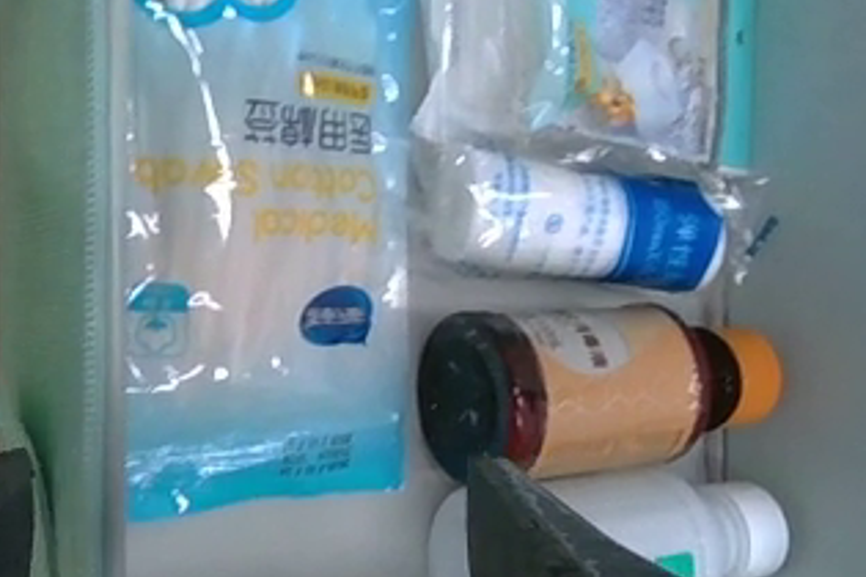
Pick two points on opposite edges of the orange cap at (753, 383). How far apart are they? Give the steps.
Physical size ~ 2.5 cm
Edge pixels: (748, 331), (758, 418)
Size in the image = sqrt((758 - 748)**2 + (418 - 331)**2) = 88 px
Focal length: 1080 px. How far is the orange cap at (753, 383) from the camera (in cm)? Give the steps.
Distance from the camera = focal length * physical size / size in the image = 1080 * 2.5 / 88 = 30.7 cm
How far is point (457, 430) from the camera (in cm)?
27.5
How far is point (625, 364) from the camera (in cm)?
26.9
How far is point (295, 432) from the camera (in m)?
0.267
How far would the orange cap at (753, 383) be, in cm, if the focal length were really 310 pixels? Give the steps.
Distance from the camera = focal length * physical size / size in the image = 310 * 2.5 / 88 = 8.8 cm
